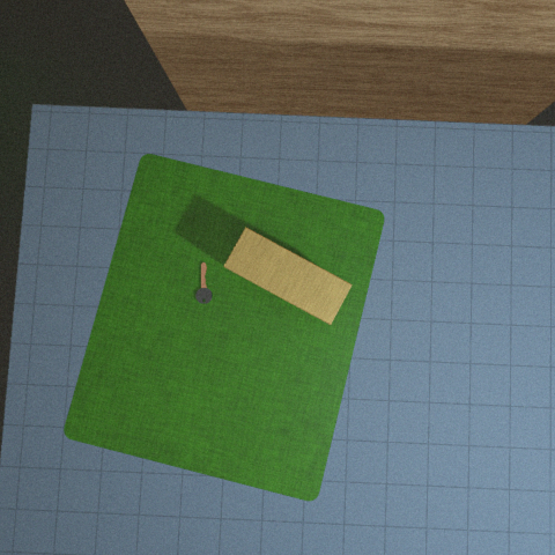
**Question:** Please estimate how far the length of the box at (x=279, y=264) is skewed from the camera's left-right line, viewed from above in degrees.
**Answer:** 29

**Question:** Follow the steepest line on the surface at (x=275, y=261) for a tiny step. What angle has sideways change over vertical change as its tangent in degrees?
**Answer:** 90

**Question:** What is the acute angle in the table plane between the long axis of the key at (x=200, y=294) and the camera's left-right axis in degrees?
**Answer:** 80

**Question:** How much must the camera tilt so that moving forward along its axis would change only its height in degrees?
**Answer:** 5

